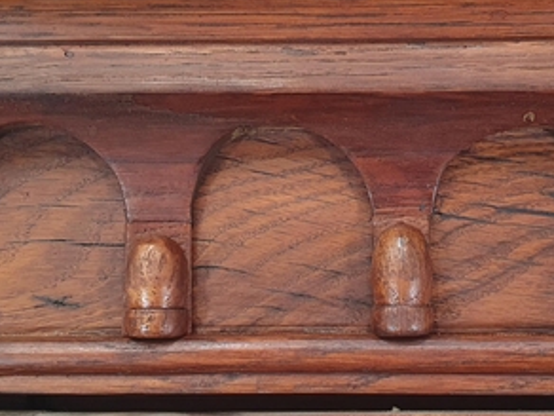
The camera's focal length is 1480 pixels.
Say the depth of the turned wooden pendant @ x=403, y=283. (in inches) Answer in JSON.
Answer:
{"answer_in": 20.6}
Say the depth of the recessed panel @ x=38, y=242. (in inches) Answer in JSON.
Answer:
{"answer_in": 21.6}
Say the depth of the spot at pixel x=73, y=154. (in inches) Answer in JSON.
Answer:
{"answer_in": 21.6}
